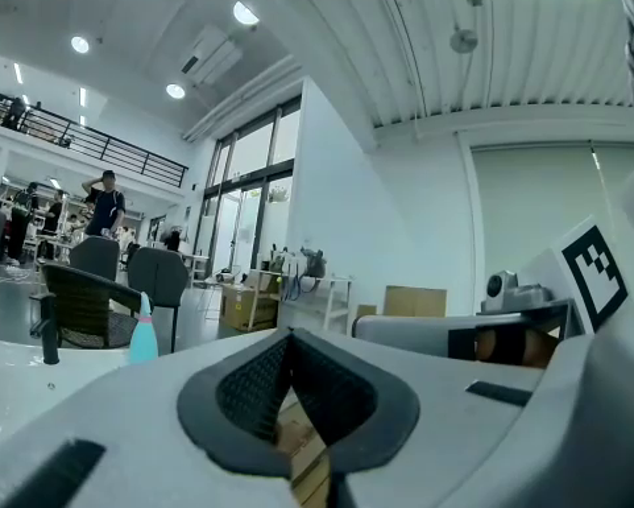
Depth-wise, which is further back, the surface at 401,135 or the surface at 288,137?

surface at 288,137

how much further is the surface at 309,217 than the surface at 355,62 from the cam
(Unit: cm)

141

Can you tell me which is farther away, the surface at 185,301 or the surface at 426,172?

surface at 185,301

What distance is the surface at 384,155 from the camera at, in cm?

228

